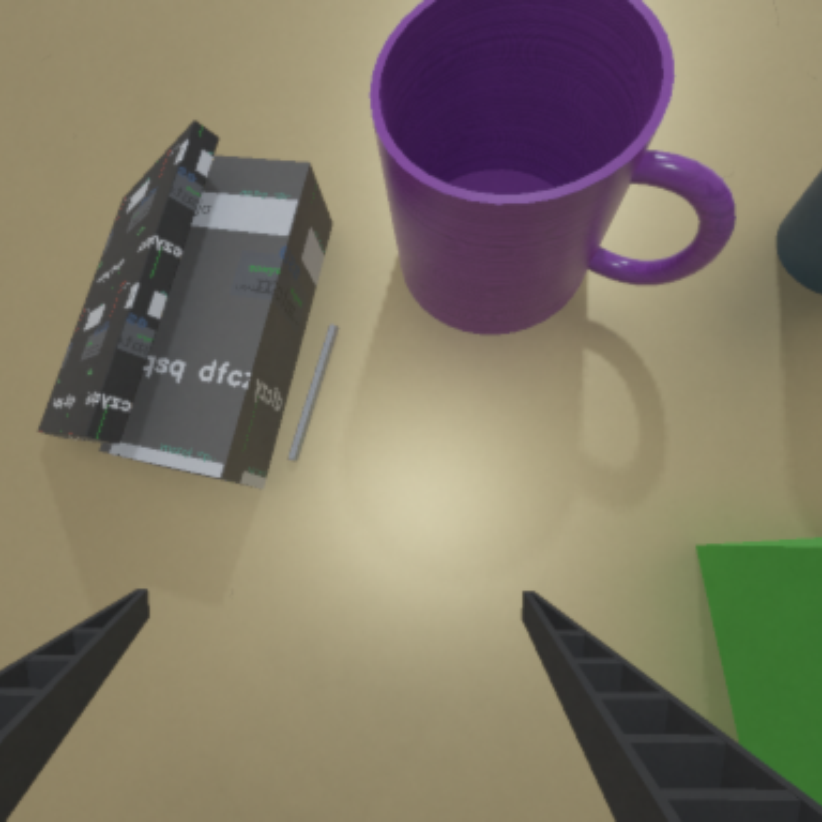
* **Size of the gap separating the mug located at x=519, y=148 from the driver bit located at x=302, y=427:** 3.8 cm
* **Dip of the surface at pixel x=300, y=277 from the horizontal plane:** 90 deg
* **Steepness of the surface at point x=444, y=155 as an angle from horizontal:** 90 deg
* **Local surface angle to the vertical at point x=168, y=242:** 38 deg
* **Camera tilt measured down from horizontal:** 75 deg
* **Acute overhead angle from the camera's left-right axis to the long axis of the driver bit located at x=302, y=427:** 75 deg
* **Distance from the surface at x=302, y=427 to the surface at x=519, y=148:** 16.3 cm
